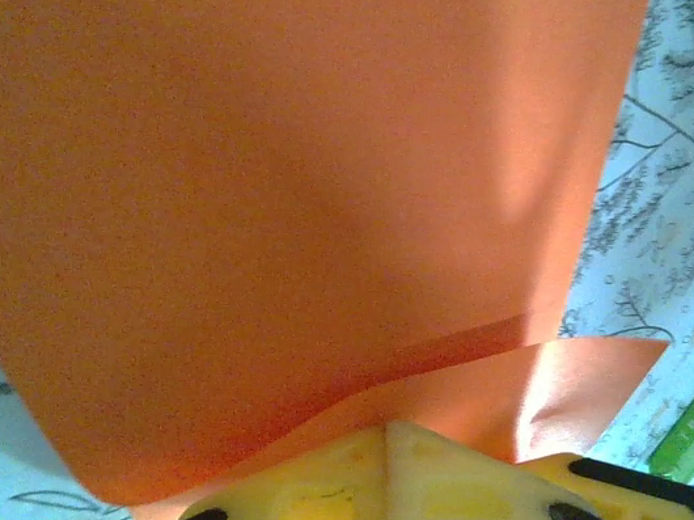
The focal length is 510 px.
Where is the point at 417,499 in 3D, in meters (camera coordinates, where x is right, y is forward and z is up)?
(0.009, 0.065, -0.031)

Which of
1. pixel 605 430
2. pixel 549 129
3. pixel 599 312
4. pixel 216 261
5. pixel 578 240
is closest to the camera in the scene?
pixel 216 261

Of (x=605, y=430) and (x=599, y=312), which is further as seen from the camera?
(x=605, y=430)

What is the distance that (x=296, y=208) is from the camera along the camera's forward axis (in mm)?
68

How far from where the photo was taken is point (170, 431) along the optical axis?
0.238 feet

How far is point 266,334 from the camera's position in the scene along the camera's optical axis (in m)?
0.074

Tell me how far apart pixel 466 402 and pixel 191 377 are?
0.063 meters

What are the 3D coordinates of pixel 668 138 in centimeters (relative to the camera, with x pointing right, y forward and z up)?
(8.0, 12.2, 3.1)

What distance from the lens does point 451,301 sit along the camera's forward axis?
0.093 meters

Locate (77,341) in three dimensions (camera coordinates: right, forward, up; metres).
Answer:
(-0.031, 0.060, -0.009)

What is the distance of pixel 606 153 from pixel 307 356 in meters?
0.079

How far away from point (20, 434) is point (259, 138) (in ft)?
0.149

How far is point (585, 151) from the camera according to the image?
0.102 m

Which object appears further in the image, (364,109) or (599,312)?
(599,312)

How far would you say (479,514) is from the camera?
2.71 inches

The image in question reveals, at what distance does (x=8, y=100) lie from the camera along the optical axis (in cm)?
4.7

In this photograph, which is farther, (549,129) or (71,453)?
(549,129)

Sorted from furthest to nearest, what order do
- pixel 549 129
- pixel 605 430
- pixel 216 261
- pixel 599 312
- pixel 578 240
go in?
pixel 605 430, pixel 599 312, pixel 578 240, pixel 549 129, pixel 216 261

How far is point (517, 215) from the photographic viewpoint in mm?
93

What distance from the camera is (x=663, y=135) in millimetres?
120

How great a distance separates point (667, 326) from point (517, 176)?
137 mm

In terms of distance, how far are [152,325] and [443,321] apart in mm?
52
